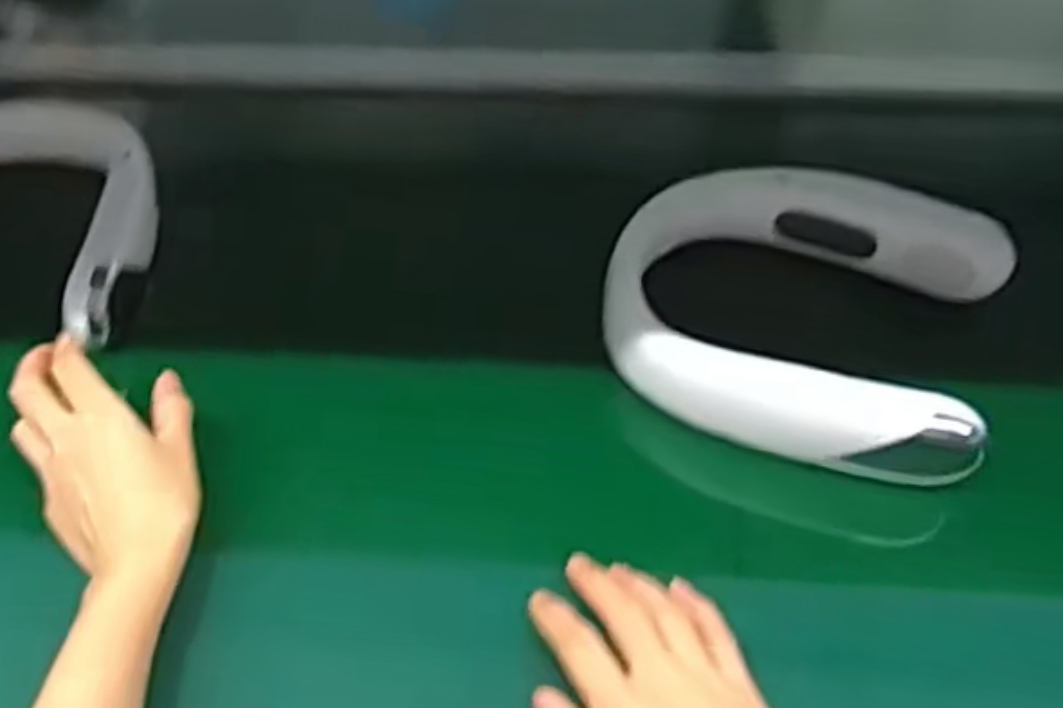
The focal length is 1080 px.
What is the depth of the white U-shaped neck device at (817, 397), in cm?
59.7
